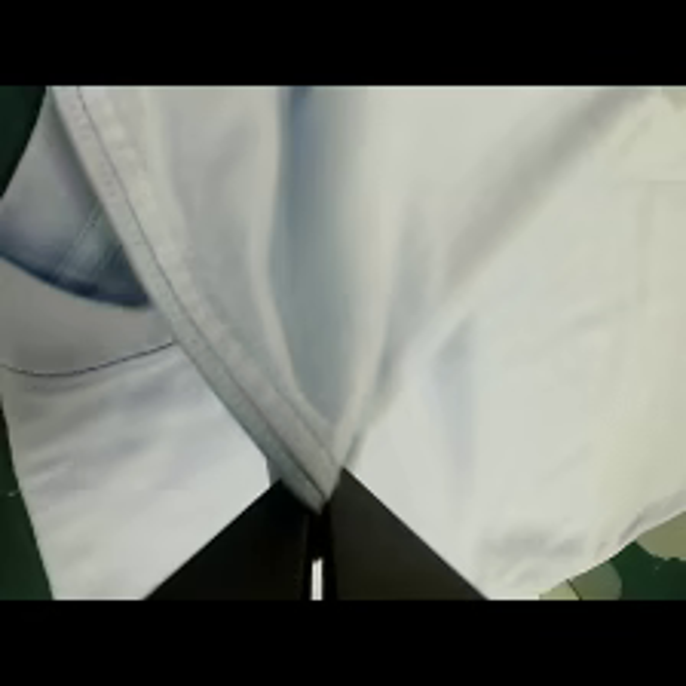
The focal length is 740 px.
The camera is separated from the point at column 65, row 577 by 225mm.
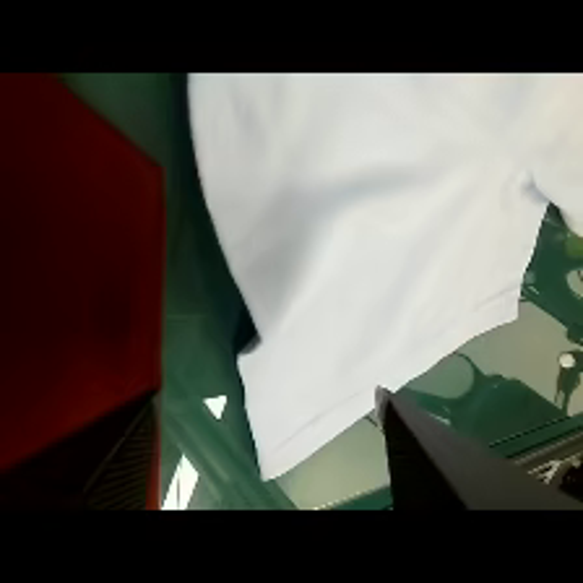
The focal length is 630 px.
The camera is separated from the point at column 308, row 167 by 217mm.
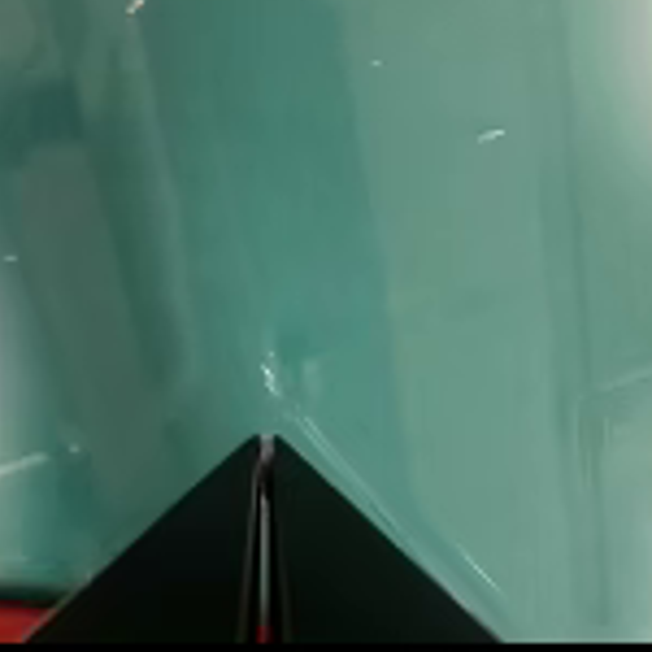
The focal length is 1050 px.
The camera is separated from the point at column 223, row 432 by 390mm.
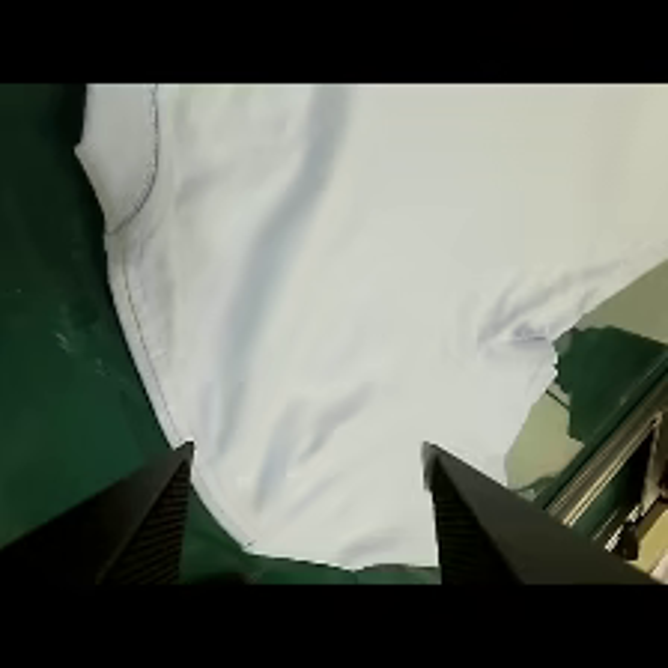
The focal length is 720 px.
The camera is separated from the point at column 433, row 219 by 339mm.
